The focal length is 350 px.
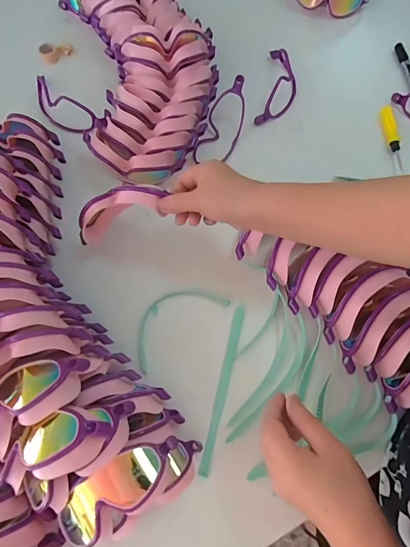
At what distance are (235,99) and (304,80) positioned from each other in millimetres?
174

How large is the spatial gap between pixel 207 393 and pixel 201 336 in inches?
3.00

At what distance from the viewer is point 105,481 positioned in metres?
0.383

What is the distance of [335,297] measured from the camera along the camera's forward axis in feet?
1.500

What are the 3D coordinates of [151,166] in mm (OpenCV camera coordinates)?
(-76, -152, 506)

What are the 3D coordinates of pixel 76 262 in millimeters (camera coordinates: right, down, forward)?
(-185, -16, 513)

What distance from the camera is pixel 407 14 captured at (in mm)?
689

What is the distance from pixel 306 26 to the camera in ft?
2.317

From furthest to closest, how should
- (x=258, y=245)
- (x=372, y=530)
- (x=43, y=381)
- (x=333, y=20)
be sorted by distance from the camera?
(x=333, y=20), (x=258, y=245), (x=43, y=381), (x=372, y=530)

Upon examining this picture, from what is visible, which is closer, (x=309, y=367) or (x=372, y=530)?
(x=372, y=530)

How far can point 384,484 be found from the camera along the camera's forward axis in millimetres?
404

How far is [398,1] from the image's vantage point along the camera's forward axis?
0.687 meters

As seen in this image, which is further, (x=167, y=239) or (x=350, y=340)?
(x=167, y=239)

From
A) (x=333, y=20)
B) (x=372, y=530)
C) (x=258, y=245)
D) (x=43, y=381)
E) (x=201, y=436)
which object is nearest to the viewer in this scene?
(x=372, y=530)

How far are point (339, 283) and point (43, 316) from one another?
0.359 metres

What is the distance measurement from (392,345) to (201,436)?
0.262 meters

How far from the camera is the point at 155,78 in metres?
0.541

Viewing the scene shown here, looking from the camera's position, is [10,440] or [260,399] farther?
[260,399]

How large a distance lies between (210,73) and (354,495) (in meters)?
0.586

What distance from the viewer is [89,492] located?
380mm

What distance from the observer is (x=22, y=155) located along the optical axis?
1.668 ft

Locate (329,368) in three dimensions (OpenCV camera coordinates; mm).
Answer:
(161, 123, 460)

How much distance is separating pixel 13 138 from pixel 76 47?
0.274 meters
